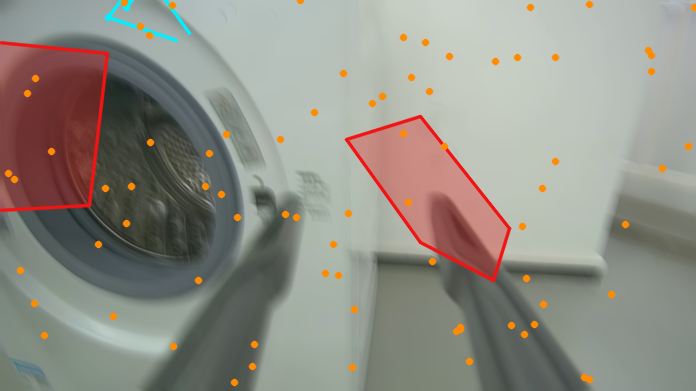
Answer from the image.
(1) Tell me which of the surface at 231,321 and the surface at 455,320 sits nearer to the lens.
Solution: The surface at 231,321.
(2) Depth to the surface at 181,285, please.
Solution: 446 mm.
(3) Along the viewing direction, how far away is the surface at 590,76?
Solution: 791 mm.
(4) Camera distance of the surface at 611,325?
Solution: 809 mm.
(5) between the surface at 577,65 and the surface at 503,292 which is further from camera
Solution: The surface at 577,65.
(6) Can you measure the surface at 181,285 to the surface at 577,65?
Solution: 989 mm.
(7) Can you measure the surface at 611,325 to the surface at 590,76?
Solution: 650 mm.
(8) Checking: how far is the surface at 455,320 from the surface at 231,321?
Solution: 893 mm.
